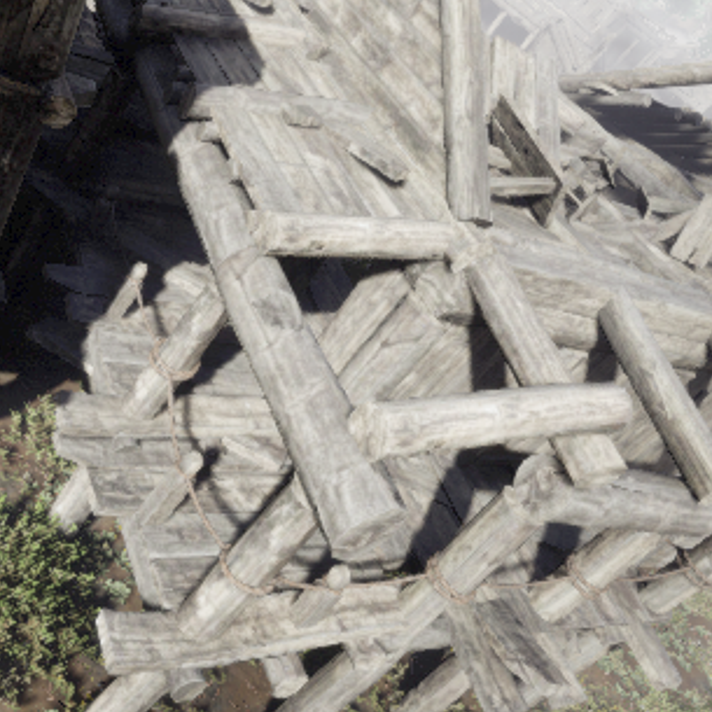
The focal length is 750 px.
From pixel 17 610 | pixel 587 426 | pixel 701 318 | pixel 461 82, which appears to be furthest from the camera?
pixel 701 318

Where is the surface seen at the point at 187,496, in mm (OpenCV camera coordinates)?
(-1780, 1446, 7631)

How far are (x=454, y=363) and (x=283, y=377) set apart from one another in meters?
3.35

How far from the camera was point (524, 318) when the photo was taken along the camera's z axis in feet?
24.6

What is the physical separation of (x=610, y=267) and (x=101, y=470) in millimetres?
6473

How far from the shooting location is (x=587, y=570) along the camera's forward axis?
9.03m

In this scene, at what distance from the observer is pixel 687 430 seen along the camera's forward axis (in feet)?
28.0

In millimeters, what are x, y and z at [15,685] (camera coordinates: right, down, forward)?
(-3662, 3523, 7621)

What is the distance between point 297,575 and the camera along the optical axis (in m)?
7.59

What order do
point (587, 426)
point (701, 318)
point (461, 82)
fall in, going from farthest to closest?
point (701, 318) > point (461, 82) > point (587, 426)

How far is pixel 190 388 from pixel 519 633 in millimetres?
4441

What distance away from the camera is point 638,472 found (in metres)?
8.12

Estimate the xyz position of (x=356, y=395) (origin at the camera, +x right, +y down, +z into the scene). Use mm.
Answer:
(-66, 428, 8503)

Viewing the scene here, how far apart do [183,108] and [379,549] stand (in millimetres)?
5351

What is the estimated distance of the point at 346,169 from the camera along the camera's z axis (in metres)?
8.26

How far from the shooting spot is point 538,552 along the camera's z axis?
10224 millimetres

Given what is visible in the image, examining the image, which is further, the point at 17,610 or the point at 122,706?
the point at 17,610

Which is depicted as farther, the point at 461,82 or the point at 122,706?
the point at 461,82

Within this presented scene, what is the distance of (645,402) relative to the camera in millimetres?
8880

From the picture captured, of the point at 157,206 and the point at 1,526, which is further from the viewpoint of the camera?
the point at 157,206

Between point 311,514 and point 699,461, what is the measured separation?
4568mm

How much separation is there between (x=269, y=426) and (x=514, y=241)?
11.2 feet

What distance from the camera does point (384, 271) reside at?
8.54 m
